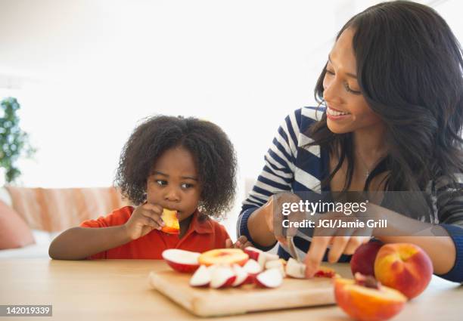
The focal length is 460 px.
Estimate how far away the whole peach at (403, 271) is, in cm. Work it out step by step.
Endpoints: (374, 271), (433, 271)
Physical span ~ 10.1 cm
Span in pixels = 433 - 374 = 59 px
Depth = focal length * physical span / span in pixels = 460 * 10.1 / 59 = 78.7 cm
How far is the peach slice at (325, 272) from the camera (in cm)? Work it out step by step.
Endpoints: (315, 273), (339, 276)
Physical span ~ 4.7 cm
Span in pixels = sqrt((339 - 315)**2 + (276 - 273)**2) = 24 px
Depth = focal length * physical span / span in pixels = 460 * 4.7 / 24 = 90.1 cm
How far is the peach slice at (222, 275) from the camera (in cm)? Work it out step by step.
Endpoints: (210, 277), (236, 277)
Physical span ~ 4.0 cm
Span in pixels = 236 - 210 = 26 px
Depth = focal length * physical span / span in pixels = 460 * 4.0 / 26 = 70.8 cm
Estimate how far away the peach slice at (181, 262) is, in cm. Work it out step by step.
Endpoints: (162, 257), (199, 263)
Physical span ~ 7.1 cm
Span in pixels = sqrt((199 - 162)**2 + (263 - 257)**2) = 37 px
Depth = focal length * physical span / span in pixels = 460 * 7.1 / 37 = 88.3 cm
